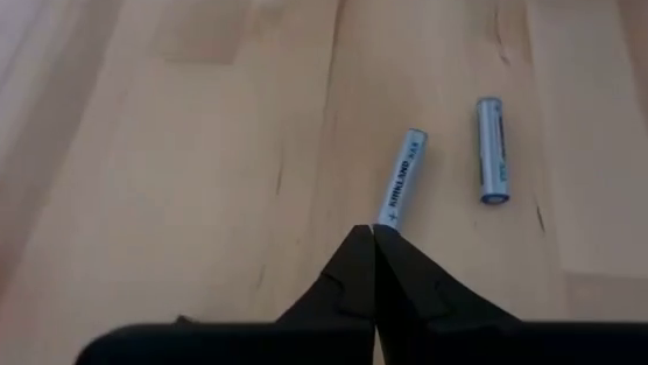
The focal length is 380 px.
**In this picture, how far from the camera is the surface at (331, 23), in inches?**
I'd say 7.3 inches.

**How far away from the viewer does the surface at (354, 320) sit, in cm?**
Roughly 5.7 centimetres.

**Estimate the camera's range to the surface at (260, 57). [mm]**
The camera is 181 millimetres from the surface at (260, 57).

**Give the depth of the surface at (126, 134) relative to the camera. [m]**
Roughly 0.170 metres.

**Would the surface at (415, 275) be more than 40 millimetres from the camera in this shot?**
yes

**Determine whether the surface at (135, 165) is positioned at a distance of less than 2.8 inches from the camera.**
no

